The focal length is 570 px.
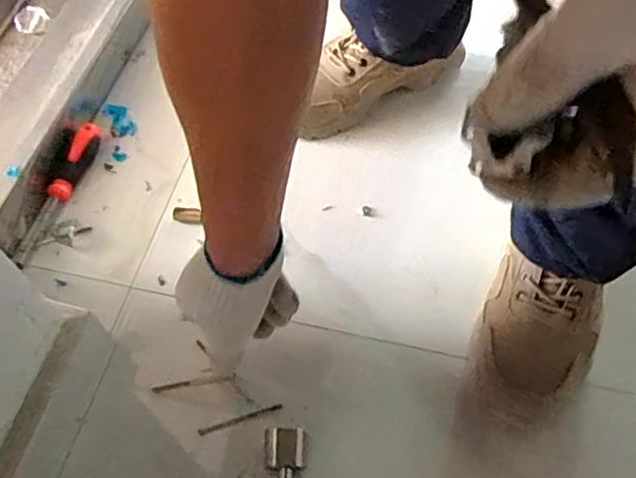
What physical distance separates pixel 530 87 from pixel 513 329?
1.124 ft

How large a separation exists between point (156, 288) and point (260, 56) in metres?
0.370

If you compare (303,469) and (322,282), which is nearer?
(303,469)

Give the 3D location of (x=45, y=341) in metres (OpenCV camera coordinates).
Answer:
(-0.227, 0.085, 0.477)

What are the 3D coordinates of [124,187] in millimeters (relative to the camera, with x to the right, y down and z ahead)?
(-230, -61, 677)

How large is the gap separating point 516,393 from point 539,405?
23 millimetres

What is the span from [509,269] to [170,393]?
1.131ft

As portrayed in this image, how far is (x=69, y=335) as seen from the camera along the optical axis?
1.620 ft

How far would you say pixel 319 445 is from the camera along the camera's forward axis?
1.740 ft

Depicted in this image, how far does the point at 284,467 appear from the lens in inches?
19.75

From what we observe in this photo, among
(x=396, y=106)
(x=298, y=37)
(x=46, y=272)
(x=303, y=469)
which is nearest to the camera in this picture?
(x=298, y=37)

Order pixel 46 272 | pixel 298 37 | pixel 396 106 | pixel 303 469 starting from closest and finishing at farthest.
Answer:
1. pixel 298 37
2. pixel 303 469
3. pixel 46 272
4. pixel 396 106

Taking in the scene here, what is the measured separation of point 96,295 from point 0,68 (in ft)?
1.529

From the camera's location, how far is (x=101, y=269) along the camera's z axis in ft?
2.046

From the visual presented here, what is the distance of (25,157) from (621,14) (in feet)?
1.988

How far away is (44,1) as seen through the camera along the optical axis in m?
0.938

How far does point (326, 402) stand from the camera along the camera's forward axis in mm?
555

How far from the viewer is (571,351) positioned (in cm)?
51.7

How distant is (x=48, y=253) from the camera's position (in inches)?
24.75

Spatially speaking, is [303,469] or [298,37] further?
[303,469]

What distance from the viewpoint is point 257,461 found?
1.674 feet

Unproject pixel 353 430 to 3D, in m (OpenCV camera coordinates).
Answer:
(0.034, 0.183, 0.546)

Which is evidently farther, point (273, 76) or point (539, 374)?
point (539, 374)
